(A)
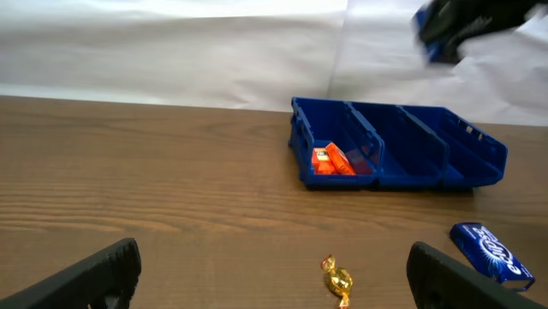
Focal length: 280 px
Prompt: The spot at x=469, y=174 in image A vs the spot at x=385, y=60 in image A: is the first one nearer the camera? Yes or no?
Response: Yes.

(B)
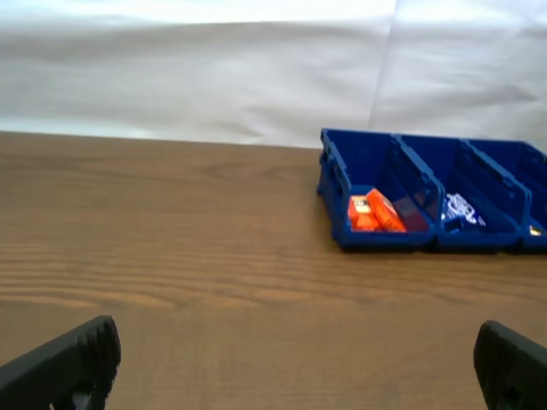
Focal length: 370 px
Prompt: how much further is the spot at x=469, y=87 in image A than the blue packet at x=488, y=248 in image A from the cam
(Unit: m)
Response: 0.326

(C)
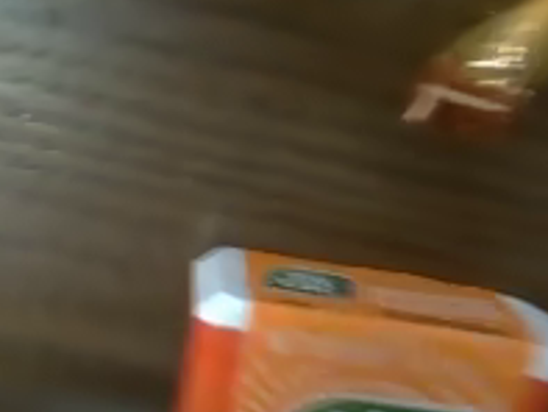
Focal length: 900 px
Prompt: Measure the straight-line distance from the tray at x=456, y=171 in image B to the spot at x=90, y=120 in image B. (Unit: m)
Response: 0.546

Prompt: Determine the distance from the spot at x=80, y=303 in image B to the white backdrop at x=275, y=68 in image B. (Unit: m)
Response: 0.402

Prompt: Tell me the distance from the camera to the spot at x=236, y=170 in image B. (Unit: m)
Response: 0.538

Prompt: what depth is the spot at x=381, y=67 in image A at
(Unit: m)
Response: 0.583

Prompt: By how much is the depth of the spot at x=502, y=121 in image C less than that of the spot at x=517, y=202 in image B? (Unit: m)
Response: 0.288

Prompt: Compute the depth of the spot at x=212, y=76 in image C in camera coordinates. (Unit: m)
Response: 0.094

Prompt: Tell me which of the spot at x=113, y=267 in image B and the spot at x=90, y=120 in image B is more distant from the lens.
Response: spot at x=90, y=120 in image B

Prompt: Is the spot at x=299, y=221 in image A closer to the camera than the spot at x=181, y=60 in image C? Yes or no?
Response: No.

